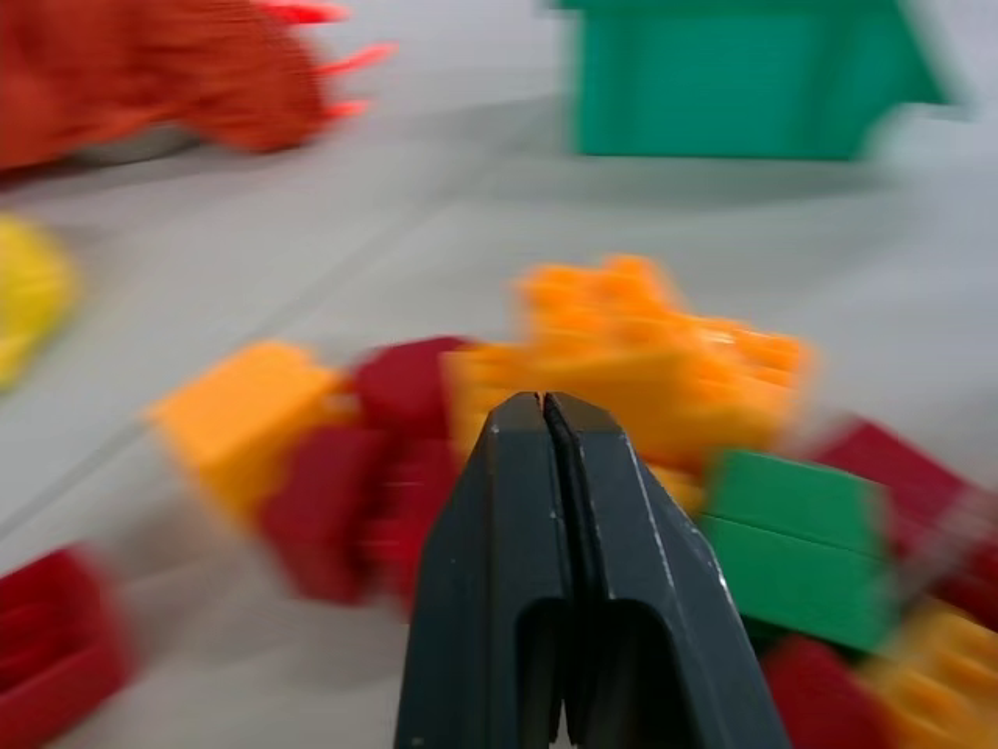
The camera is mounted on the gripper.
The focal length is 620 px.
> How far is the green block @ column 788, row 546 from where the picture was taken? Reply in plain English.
From the lens, the green block @ column 788, row 546 is about 11.8 cm away.
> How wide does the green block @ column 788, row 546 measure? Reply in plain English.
To fit around the green block @ column 788, row 546, the fingers should spread 3.7 cm.
